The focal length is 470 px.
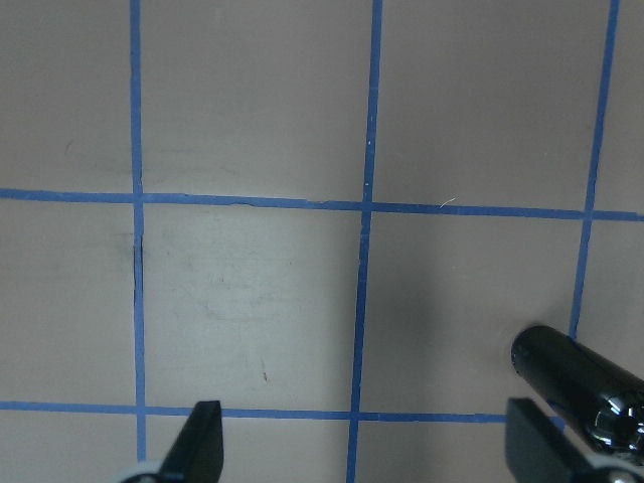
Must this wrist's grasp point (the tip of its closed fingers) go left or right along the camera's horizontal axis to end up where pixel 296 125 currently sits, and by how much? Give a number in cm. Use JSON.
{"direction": "left", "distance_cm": 4.3}

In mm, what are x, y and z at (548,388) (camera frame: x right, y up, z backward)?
(209, -139, -437)

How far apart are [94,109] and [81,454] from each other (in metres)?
0.38

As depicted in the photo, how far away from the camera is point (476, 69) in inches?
18.71

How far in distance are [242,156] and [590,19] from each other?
0.38 m

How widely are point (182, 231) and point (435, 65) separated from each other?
1.026 ft

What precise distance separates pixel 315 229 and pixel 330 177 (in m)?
0.06

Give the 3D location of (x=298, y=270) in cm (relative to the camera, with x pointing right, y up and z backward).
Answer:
(-3.0, -3.2, -50.1)

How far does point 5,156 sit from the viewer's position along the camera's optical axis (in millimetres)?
475

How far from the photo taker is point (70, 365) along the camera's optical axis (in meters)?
0.51

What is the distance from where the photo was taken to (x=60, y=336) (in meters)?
0.50

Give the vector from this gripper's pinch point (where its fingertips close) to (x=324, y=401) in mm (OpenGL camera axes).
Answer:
(-14, -123, -364)

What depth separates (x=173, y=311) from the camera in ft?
1.65

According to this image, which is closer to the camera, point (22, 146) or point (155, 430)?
point (22, 146)

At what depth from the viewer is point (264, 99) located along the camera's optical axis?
1.554 ft

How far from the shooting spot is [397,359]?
1.705 feet

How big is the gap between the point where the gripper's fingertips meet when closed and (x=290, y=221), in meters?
0.34

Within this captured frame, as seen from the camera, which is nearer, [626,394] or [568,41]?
[626,394]

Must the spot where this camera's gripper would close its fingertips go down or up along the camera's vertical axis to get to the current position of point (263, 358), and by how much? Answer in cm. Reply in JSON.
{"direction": "down", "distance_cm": 7.2}

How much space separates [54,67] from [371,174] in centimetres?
33.6

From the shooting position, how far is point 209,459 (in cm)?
13.1

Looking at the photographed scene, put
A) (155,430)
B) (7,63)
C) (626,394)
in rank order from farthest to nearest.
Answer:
(155,430), (7,63), (626,394)

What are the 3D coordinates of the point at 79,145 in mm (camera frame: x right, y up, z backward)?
(-252, 97, -475)

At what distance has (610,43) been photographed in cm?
47.5

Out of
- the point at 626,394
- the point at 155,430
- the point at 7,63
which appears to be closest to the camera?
the point at 626,394

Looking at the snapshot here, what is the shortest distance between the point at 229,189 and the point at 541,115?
0.33 metres
